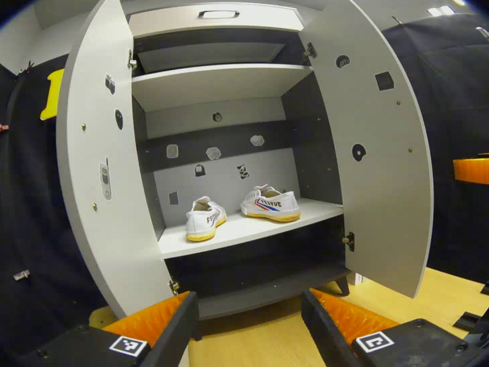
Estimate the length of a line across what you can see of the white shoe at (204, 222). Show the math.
True size ~ 7.5 cm
Edges: (188, 211), (215, 230)
Size in the image = sqrt((215 - 188)**2 + (230 - 211)**2) = 33 px
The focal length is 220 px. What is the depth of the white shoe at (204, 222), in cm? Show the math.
Distance from the camera = focal length * true size / size in the image = 220 * 7.5 / 33 = 50.0 cm
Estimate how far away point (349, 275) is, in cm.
55.6
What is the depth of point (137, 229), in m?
0.311
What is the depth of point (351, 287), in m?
0.555
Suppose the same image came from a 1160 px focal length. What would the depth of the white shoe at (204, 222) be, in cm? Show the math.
Distance from the camera = focal length * true size / size in the image = 1160 * 7.5 / 33 = 263.6 cm
